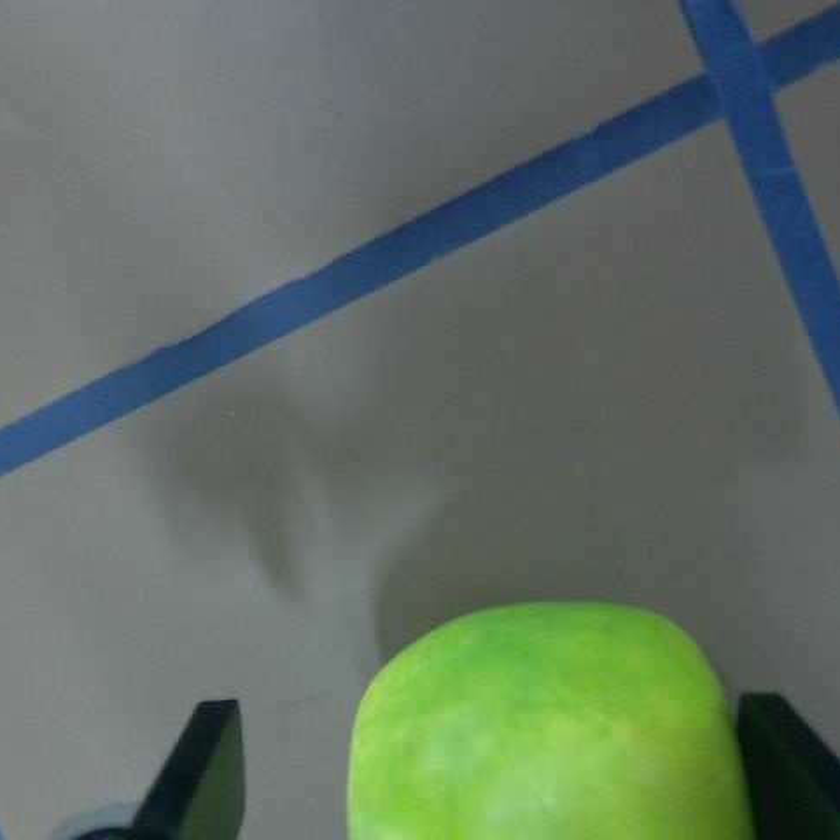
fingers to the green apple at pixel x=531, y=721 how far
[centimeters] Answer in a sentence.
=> I'd put it at 2.8 cm.
